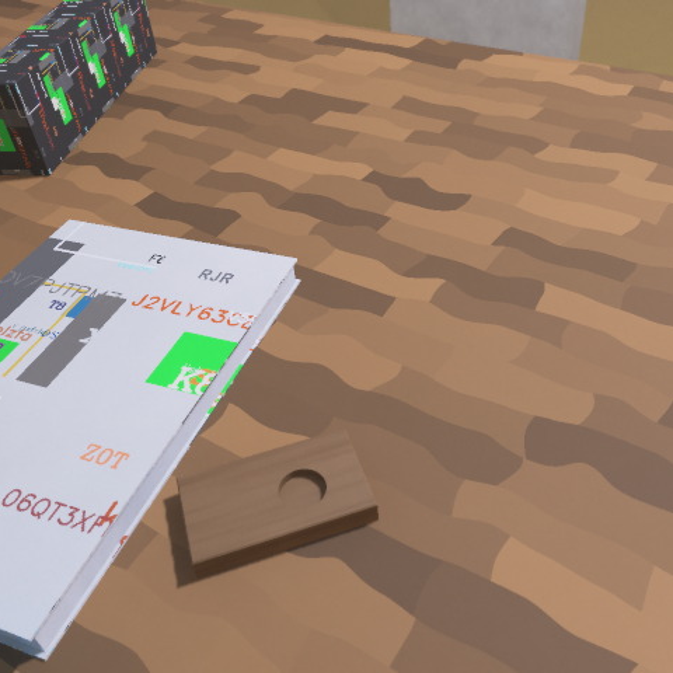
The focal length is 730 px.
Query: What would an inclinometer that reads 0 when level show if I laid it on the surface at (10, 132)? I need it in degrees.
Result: Approximately 90 degrees
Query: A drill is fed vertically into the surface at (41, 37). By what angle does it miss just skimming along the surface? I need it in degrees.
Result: Approximately 90 degrees
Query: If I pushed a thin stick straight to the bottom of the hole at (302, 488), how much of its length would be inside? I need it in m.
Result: Approximately 0.003 m
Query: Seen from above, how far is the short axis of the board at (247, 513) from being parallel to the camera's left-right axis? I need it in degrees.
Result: Approximately 77 degrees
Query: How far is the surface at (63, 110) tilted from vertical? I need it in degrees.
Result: Approximately 0 degrees
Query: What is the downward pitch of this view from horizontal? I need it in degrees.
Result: Approximately 42 degrees
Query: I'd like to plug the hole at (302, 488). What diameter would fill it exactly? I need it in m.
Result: Approximately 0.016 m
